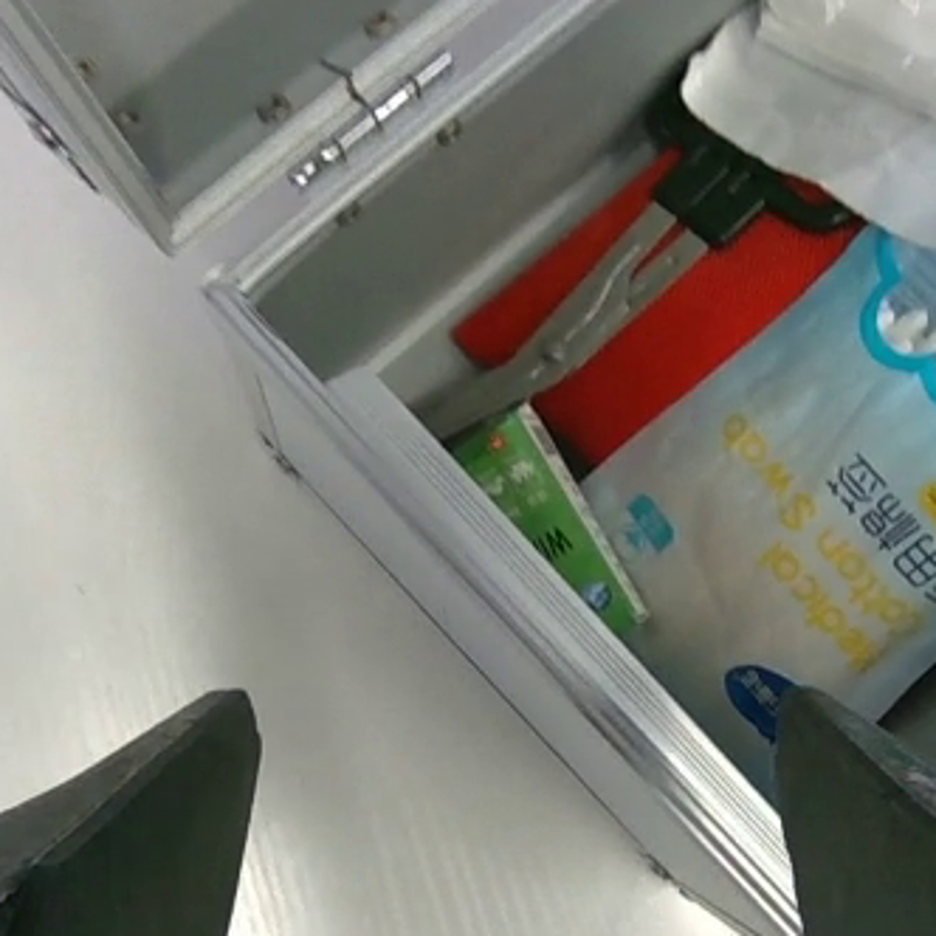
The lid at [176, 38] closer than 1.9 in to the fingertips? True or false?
False.

